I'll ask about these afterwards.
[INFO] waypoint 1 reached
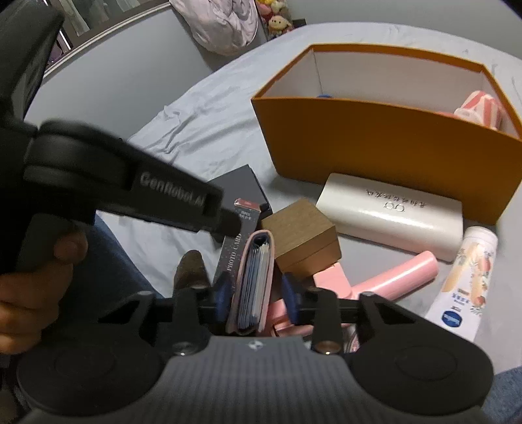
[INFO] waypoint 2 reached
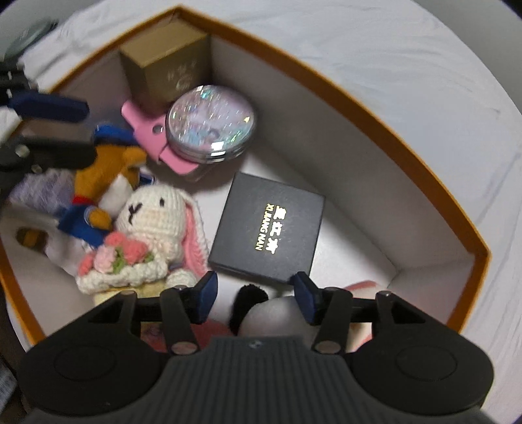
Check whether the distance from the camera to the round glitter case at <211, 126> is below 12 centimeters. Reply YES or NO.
NO
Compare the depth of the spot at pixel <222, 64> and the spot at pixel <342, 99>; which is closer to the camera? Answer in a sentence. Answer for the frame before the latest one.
Between the spot at pixel <222, 64> and the spot at pixel <342, 99>, the one closer to the camera is the spot at pixel <342, 99>.
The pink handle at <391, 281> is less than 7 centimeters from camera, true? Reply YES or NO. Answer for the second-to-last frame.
NO
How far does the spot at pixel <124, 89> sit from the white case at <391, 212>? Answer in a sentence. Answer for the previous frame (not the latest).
Going straight from the white case at <391, 212> to the spot at pixel <124, 89> covers 142.4 centimeters.
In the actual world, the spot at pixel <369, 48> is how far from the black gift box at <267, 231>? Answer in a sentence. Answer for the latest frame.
A straight line from the spot at pixel <369, 48> to the black gift box at <267, 231> would be 32.7 centimeters long.
